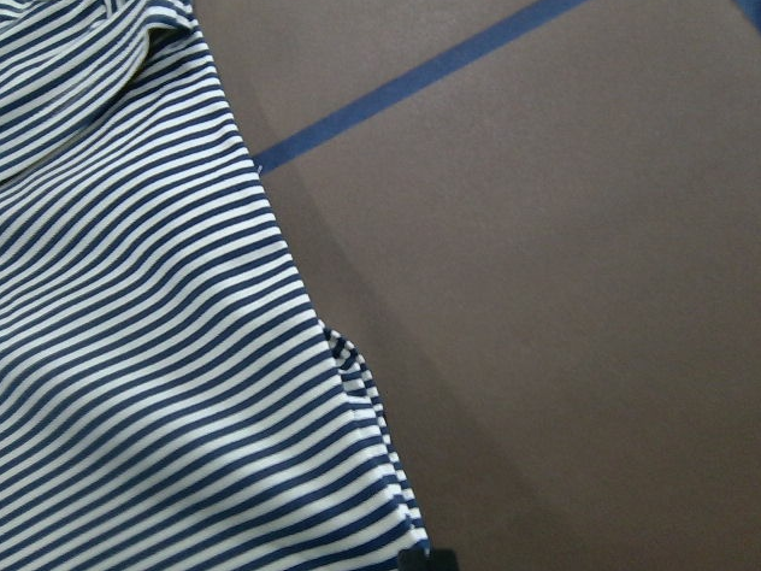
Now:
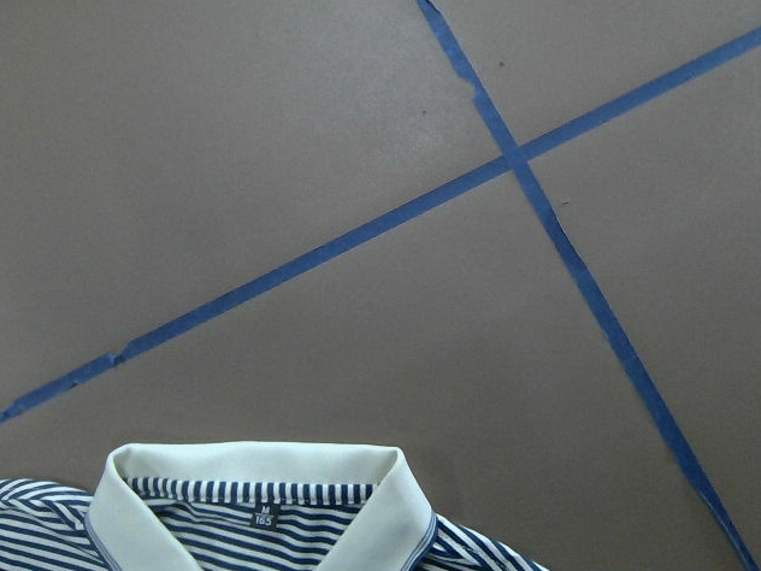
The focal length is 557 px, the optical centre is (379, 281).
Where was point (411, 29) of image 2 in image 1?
out of view
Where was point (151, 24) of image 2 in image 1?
out of view
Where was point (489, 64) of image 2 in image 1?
out of view
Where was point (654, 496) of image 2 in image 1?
out of view
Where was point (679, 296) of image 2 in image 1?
out of view
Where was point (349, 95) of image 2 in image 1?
out of view
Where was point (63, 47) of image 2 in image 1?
out of view
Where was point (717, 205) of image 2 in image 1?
out of view
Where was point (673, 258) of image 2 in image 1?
out of view
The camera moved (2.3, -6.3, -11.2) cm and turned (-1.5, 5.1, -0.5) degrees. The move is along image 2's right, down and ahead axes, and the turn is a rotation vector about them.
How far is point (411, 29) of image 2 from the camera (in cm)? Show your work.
Same point in image 1: out of view, so can't triangulate
Estimated depth ~ 35.2 cm
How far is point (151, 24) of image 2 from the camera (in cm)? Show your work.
Same point in image 1: out of view, so can't triangulate
Estimated depth ~ 37.8 cm
